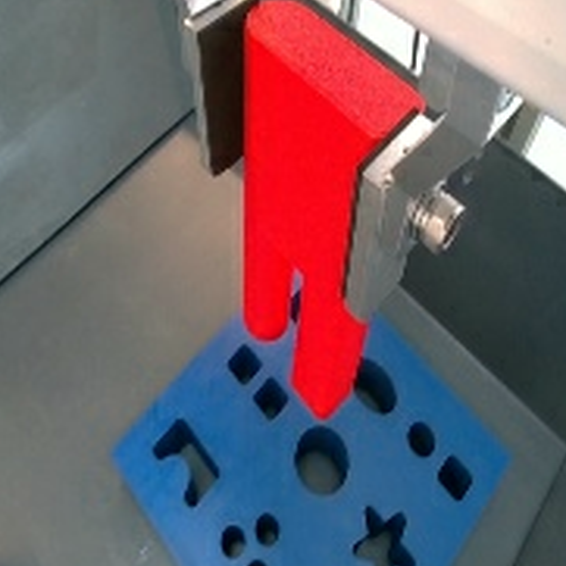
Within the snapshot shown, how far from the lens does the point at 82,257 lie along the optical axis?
513 mm

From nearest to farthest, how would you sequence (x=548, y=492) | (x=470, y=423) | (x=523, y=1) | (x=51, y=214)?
(x=523, y=1) < (x=470, y=423) < (x=548, y=492) < (x=51, y=214)

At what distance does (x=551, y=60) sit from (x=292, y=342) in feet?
1.19

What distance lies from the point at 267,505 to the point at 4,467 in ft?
0.79

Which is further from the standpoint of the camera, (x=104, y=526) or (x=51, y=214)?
(x=51, y=214)

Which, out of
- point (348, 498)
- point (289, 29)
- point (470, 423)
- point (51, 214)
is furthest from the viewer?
point (51, 214)

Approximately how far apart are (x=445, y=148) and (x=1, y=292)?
51.1 centimetres

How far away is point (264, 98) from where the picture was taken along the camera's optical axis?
0.13 meters

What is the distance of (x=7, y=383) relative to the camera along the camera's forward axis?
17.85 inches

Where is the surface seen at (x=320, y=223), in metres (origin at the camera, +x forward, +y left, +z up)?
(0.136, -0.010, 0.012)

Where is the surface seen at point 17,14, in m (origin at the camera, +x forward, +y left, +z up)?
(0.498, 0.273, 0.207)

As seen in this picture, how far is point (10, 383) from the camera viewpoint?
454 mm

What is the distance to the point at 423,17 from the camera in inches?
3.03

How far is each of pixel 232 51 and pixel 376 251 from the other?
5.9 centimetres

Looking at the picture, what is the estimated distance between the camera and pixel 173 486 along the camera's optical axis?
0.37 metres

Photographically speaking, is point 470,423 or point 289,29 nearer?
point 289,29

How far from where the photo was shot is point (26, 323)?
1.574ft

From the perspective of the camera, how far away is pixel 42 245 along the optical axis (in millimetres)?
514

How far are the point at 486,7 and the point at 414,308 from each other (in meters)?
0.45

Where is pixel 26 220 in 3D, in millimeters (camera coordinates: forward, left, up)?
(504, 268, 49)

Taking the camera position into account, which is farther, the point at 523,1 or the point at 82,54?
the point at 82,54

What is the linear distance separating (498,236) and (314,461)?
0.22 meters

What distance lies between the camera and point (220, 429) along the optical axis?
391 mm
